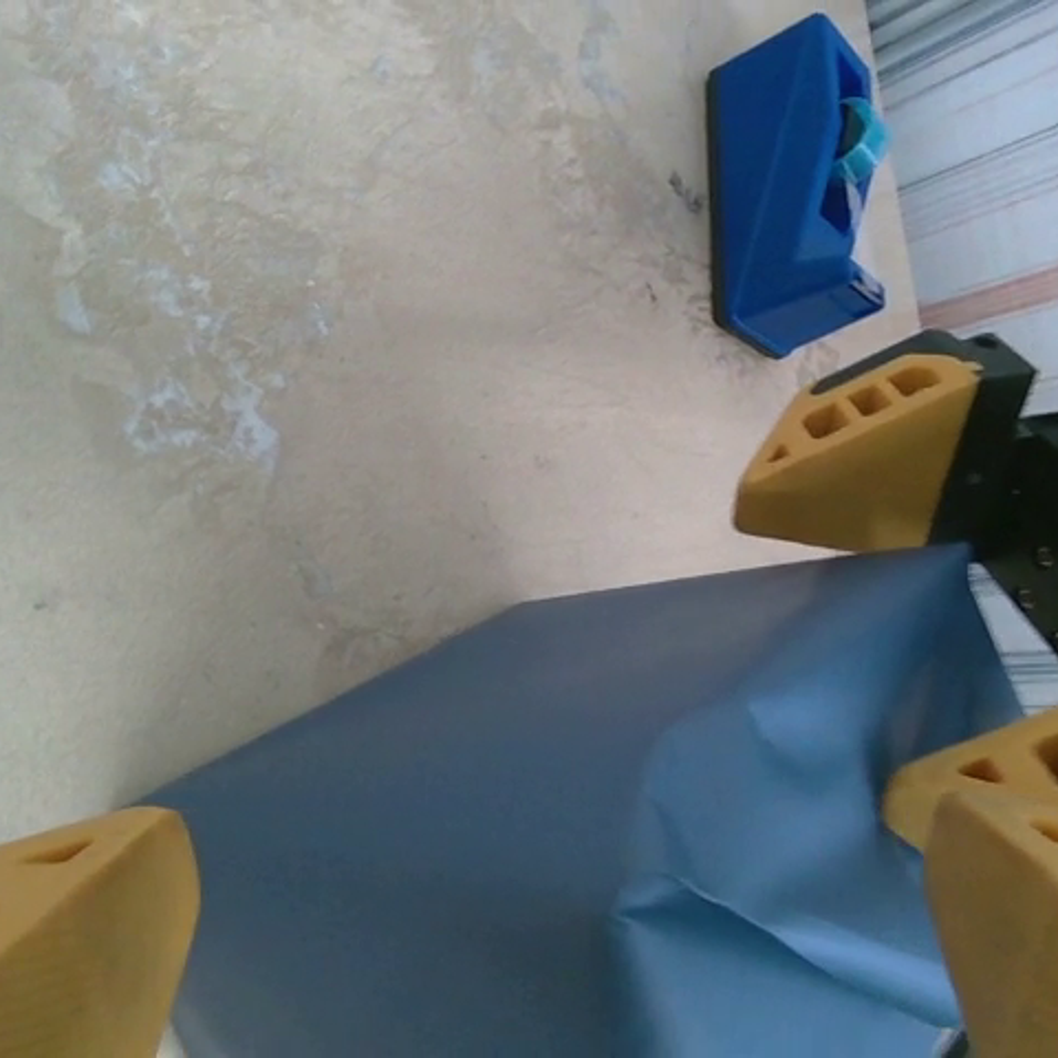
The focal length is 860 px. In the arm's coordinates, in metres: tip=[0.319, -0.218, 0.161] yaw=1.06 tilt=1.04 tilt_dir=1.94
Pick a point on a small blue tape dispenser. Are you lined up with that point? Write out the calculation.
Small blue tape dispenser: pixel (796, 177)
Going straight down, the gripper lands at: (61, 793)
Error right in the image ≈ 0.266 m
Error up in the image ≈ 0.281 m
Image right, in the arm's axes = (cos(yaw), sin(yaw)) = (cos(1.06), sin(1.06)) = (0.489, 0.872)
Image up, in the arm's axes = (-sin(yaw), cos(yaw)) = (-0.872, 0.489)
Move = error right · image right + error up · image up = 0.266 · (0.489, 0.872) + 0.281 · (-0.872, 0.489) = (-0.115, 0.369) m
Goal = tip + move = (0.319, -0.218) + (-0.115, 0.369) = (0.204, 0.151) m
Length of the move = √((-0.115)² + 0.369²) = 0.387 m
Lined up (within 0.02 m)? 0.387 ≥ 0.02, so no
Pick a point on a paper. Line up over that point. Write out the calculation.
Paper: pixel (576, 814)
Going straight down, the gripper lands at: (61, 793)
Error right in the image ≈ 0.020 m
Error up in the image ≈ 0.001 m
Image right, in the arm's axes = (cos(yaw), sin(yaw)) = (cos(1.06), sin(1.06)) = (0.489, 0.872)
Image up, in the arm's axes = (-sin(yaw), cos(yaw)) = (-0.872, 0.489)
Move = error right · image right + error up · image up = 0.020 · (0.489, 0.872) + 0.001 · (-0.872, 0.489) = (0.009, 0.018) m
Goal = tip + move = (0.319, -0.218) + (0.009, 0.018) = (0.328, -0.200) m
Length of the move = √(0.009² + 0.018²) = 0.02012 m
Lined up to begin with (within 0.02 m)? 0.02012 ≥ 0.02, so no
